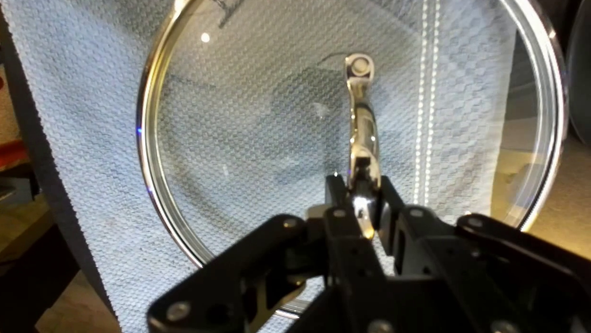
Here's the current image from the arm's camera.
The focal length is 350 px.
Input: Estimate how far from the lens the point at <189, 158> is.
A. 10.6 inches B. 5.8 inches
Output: A
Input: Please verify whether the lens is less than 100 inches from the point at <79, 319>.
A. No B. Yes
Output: B
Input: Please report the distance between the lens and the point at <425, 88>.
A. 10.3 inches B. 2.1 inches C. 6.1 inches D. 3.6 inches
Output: A
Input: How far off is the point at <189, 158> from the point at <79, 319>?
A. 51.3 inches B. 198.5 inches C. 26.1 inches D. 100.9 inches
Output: A
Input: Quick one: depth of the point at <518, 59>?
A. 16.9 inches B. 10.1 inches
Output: B
